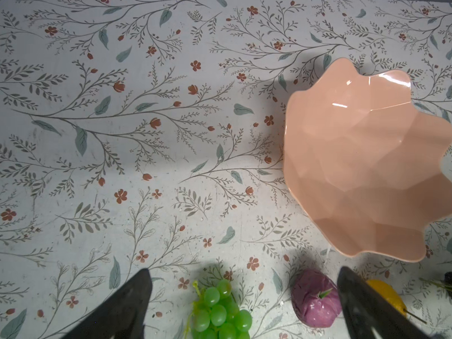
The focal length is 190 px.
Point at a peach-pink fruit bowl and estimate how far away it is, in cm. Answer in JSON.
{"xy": [368, 161], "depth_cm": 30.6}
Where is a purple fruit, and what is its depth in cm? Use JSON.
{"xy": [315, 299], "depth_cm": 21.5}
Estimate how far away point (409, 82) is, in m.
0.272
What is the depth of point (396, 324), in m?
0.061
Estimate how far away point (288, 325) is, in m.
0.255
